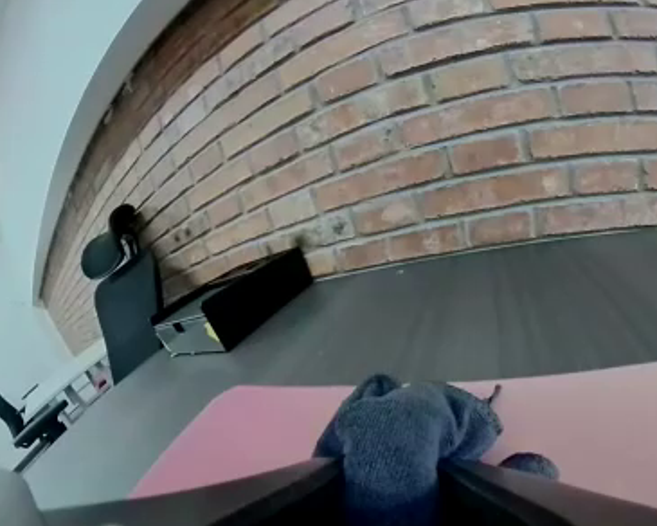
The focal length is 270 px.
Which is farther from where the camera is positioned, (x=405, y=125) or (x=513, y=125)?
(x=405, y=125)

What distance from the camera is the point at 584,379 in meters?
0.104

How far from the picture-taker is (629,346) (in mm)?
106

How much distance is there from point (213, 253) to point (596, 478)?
0.789m

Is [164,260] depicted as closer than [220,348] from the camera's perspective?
No

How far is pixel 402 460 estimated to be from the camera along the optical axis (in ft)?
0.243

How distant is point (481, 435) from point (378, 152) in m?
0.442

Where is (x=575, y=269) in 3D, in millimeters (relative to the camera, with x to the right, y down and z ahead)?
(275, -7, 230)

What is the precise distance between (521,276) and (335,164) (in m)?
0.357

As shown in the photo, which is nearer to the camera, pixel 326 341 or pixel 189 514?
pixel 189 514

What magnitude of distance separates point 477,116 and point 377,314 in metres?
0.329

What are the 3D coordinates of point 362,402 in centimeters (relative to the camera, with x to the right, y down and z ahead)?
(1.2, 5.3, 9.4)

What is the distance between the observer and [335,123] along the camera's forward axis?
0.463 m

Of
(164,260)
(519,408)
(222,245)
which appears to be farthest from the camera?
(164,260)

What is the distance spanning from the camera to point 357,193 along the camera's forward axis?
48.5 centimetres

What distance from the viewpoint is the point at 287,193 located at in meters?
0.554

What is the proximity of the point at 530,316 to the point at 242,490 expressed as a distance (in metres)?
0.240

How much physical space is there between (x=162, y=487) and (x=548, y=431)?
0.895ft

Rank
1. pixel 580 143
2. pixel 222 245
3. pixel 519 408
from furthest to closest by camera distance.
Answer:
pixel 222 245, pixel 580 143, pixel 519 408

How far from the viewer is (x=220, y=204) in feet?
2.134

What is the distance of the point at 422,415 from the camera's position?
8.4cm

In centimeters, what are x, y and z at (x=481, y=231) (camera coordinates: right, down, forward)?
(24.2, -6.0, 39.7)

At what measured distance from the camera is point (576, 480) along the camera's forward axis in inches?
2.33
